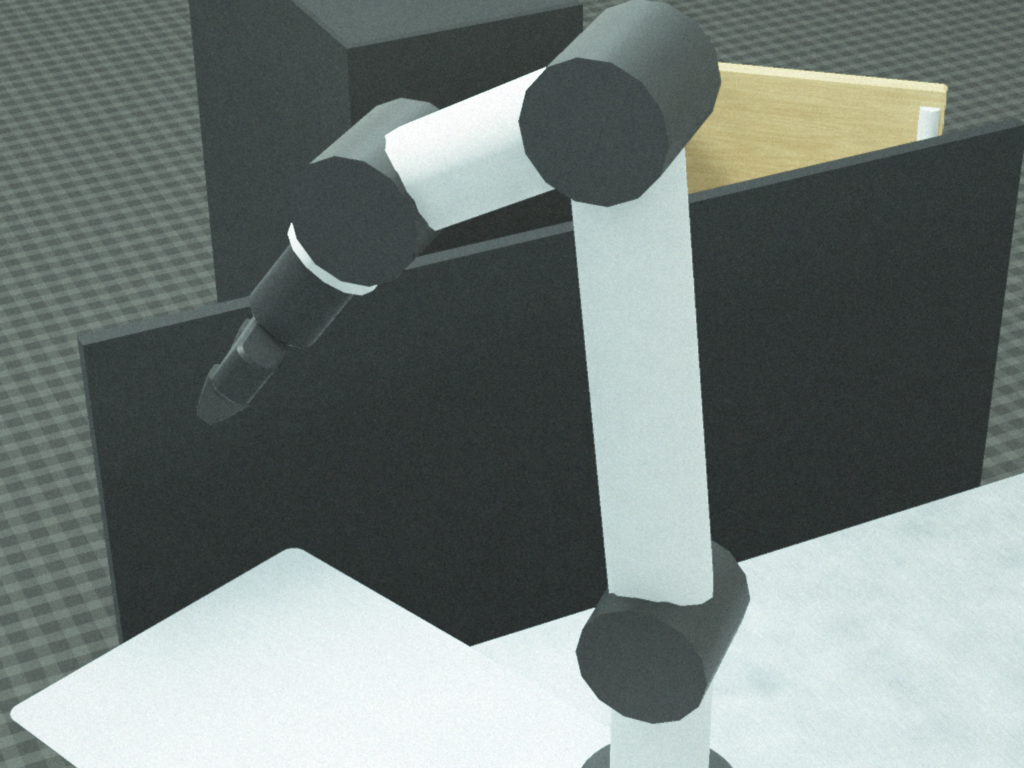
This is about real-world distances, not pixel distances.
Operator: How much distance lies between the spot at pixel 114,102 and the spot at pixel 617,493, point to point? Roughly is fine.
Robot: Roughly 378 centimeters in a straight line.
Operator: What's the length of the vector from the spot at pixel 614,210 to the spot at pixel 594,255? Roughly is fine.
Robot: Around 4 centimeters.
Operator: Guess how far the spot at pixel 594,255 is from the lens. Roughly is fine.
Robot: It's roughly 136 centimeters from the lens.
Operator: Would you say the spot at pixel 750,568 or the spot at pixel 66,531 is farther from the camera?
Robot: The spot at pixel 66,531 is the more distant one.
